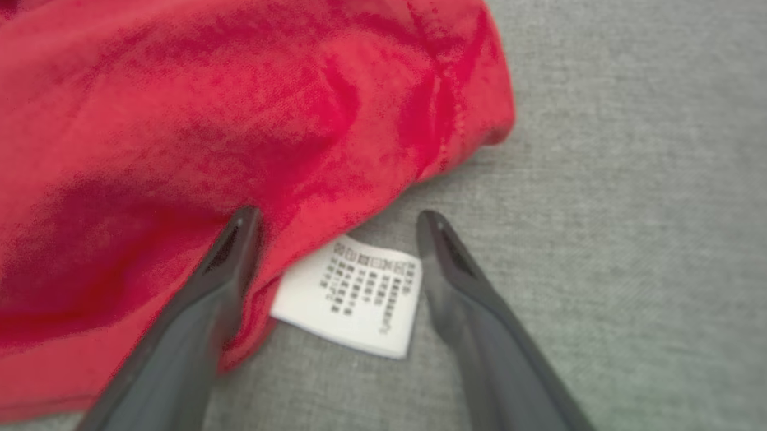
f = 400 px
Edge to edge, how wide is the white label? It's about 3.1 cm across.
